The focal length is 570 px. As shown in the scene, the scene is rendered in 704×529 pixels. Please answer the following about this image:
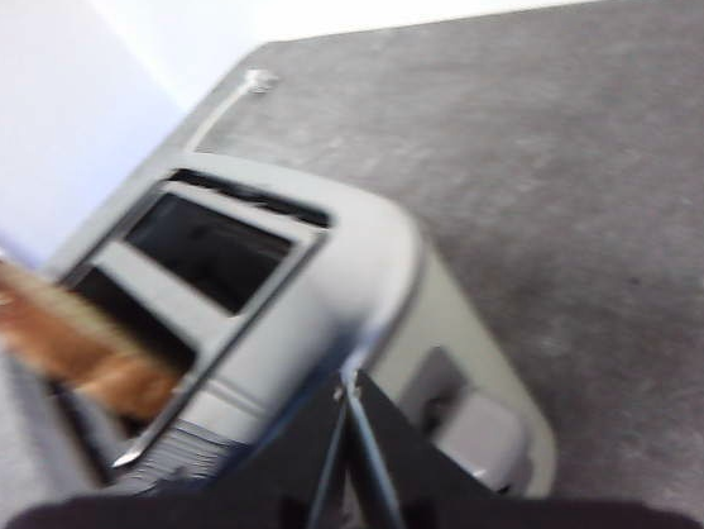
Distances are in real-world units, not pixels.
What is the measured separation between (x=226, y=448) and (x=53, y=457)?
9.0 cm

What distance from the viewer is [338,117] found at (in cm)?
66.8

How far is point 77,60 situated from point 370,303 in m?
1.313

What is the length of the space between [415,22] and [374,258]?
60.3 cm

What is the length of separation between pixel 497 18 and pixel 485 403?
54.0cm

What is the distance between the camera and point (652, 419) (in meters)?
0.283

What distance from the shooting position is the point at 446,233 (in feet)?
1.463

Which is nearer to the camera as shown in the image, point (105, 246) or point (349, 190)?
point (349, 190)

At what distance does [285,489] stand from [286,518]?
0.063 feet

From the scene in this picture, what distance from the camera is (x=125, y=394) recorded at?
20.8 cm

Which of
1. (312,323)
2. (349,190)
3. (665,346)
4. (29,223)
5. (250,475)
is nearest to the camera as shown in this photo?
(250,475)

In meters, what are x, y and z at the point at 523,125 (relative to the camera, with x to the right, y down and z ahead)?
(0.143, -0.115, 0.478)

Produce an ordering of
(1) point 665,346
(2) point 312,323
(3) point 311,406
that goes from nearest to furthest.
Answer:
(3) point 311,406 → (2) point 312,323 → (1) point 665,346

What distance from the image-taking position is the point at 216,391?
18.5 centimetres

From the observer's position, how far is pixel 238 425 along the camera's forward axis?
171mm

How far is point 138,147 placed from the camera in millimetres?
1378

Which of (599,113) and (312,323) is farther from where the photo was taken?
(599,113)

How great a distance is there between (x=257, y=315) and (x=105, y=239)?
15.5 centimetres

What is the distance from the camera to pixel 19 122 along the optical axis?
122.5 centimetres

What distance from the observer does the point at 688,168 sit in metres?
0.365

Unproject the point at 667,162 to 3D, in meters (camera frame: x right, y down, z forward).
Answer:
(0.206, -0.066, 0.376)

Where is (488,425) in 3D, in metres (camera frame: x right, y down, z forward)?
(0.043, 0.051, 0.179)

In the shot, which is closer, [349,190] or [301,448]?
[301,448]
